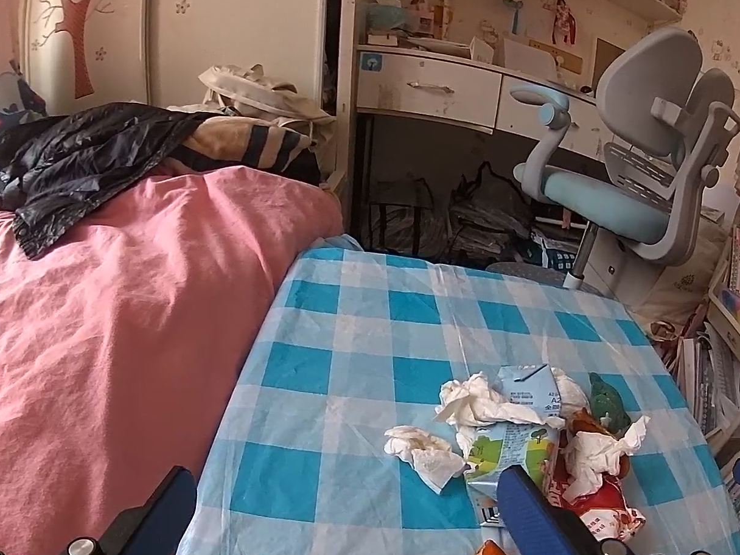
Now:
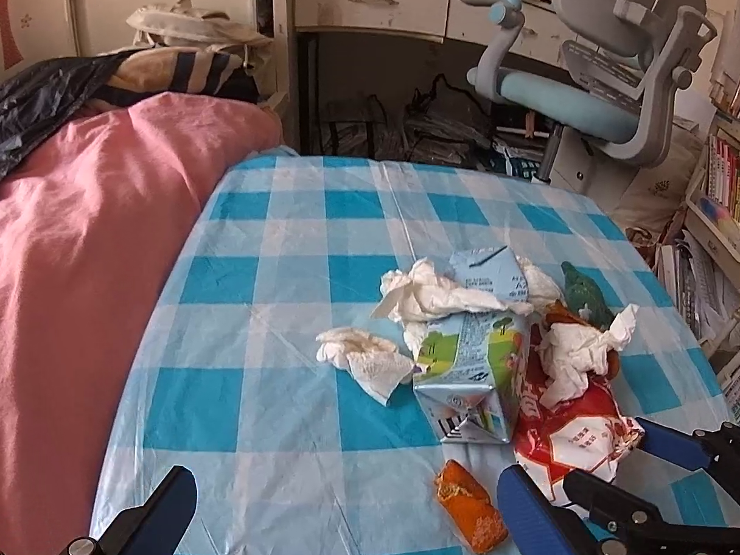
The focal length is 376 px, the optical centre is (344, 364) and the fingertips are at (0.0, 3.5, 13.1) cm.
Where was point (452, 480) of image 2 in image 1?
out of view
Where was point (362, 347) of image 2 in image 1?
[423, 445]
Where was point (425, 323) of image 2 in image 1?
[475, 428]
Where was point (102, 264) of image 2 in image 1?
[188, 335]
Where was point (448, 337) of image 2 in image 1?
[494, 442]
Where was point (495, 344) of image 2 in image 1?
[531, 451]
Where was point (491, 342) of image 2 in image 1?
[529, 449]
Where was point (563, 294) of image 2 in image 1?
[588, 402]
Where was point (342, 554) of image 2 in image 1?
out of view
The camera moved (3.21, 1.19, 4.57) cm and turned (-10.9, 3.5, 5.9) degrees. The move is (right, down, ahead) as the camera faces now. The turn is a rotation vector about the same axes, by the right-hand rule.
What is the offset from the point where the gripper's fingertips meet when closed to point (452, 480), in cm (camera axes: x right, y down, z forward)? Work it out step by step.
Same point in image 1: out of view, so can't triangulate
Estimated depth ≈ 17.0 cm
Right of the camera ≈ 5.2 cm
Down from the camera ≈ 5.6 cm
From the fingertips = (right, down, depth) - fingertips = (5.2, 5.6, 17.0) - (0.0, 3.5, 13.1) = (5.2, 2.1, 3.9) cm
Is that point where the fingertips would close? no
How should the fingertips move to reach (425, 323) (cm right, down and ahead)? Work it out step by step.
Same point in image 1: (475, 428)
Lens distortion: too large to triangulate
Estimated depth ≈ 22.3 cm
Right of the camera = (x - centre x) * depth / focal length = (425 - 344) * 22.3 / 376 = 4.8 cm
Down from the camera = (y - centre y) * depth / focal length = (323 - 364) * 22.3 / 376 = -2.4 cm
From the fingertips = (right, down, depth) - fingertips = (4.8, -2.4, 22.3) - (0.0, 3.5, 13.1) = (4.8, -5.9, 9.2) cm
Is that point where the fingertips would close? no
